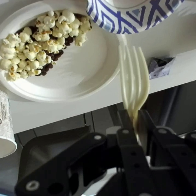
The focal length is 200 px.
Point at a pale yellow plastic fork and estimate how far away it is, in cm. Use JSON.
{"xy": [136, 79], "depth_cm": 17.6}
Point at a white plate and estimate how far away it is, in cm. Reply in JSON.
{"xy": [88, 65], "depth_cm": 38.2}
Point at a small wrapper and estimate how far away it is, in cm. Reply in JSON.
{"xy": [161, 67], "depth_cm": 41.4}
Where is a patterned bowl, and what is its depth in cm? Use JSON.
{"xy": [134, 19], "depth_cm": 29.7}
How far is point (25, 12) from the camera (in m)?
0.252
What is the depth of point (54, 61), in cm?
35.0
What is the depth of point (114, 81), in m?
0.447
